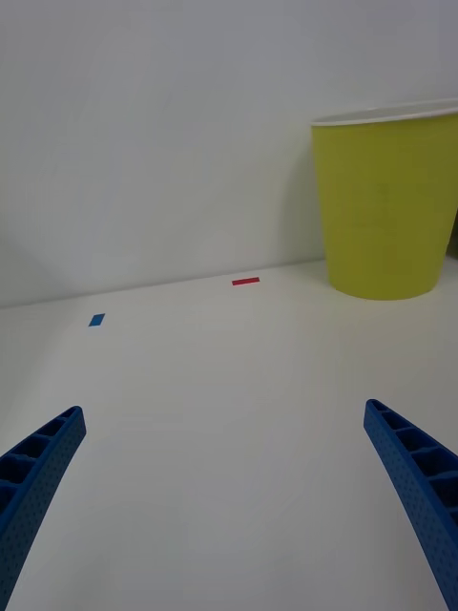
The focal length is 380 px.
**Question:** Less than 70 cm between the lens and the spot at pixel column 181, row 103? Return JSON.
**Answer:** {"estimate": true}

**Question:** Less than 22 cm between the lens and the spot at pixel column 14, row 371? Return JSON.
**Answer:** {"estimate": false}

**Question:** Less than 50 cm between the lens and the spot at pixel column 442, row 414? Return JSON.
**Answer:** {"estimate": true}

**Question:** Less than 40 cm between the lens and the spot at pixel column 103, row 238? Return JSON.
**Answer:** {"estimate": false}

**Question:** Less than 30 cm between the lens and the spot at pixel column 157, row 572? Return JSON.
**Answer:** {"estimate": true}

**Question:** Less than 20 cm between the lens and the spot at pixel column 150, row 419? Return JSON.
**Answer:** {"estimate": false}

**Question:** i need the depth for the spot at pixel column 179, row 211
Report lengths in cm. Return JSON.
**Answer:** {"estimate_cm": 61.5}

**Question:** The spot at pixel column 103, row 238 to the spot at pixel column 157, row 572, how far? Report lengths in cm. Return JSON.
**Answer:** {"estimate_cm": 51.4}

